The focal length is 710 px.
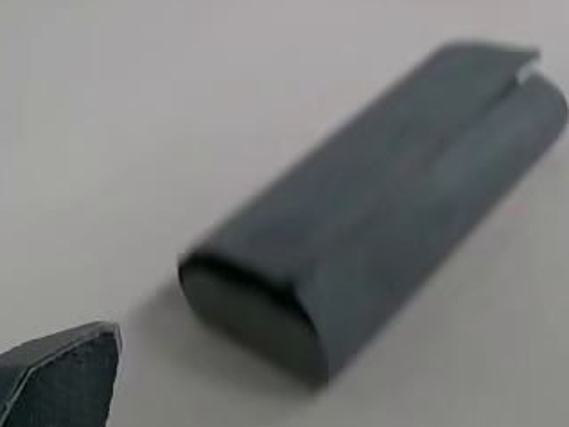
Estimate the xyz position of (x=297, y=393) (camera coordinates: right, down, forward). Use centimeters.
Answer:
(0.4, 5.3, 20.7)

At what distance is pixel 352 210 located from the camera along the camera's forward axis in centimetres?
21.1

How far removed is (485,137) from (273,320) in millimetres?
103

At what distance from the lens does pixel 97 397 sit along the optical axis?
9.1 cm

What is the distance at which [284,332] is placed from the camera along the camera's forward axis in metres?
0.20

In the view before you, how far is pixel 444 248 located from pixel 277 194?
0.187 feet

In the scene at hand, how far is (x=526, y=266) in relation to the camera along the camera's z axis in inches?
9.37

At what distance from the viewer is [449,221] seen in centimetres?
23.1

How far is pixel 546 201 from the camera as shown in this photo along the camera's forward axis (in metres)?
0.26

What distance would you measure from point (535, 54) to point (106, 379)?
0.23 meters

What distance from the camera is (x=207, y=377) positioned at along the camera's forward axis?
8.45 inches

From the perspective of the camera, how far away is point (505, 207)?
0.26 m

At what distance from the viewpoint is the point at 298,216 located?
0.21 m

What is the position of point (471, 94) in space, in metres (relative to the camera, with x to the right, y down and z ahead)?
(0.067, -0.042, 0.258)

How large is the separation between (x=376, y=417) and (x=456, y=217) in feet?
0.24

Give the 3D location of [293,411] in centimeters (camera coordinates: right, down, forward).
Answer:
(0.3, 5.7, 20.2)
